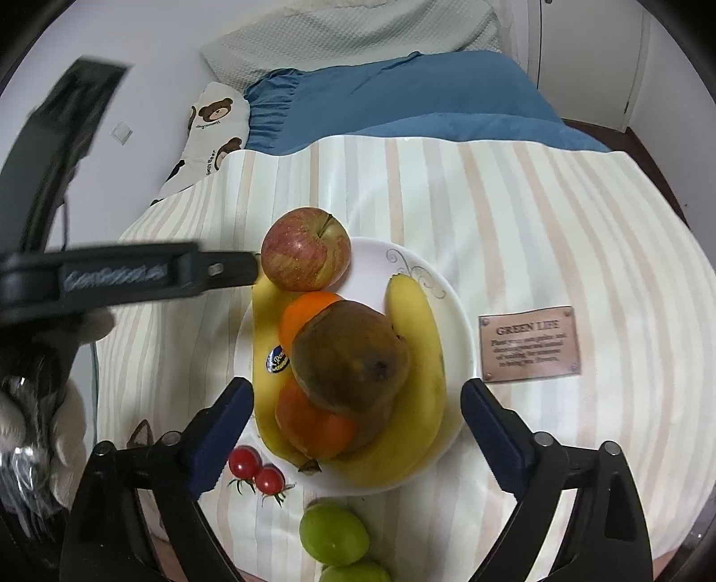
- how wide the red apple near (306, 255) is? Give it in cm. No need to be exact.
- ~6 cm
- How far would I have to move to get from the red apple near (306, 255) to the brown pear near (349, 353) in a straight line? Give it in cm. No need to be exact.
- ~8 cm
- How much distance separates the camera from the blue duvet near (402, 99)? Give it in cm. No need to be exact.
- ~73 cm
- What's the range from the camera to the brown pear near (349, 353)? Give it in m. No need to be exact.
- ~0.12 m
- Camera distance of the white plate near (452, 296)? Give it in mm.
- ~178 mm
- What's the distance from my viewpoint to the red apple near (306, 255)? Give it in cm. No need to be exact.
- ~17 cm
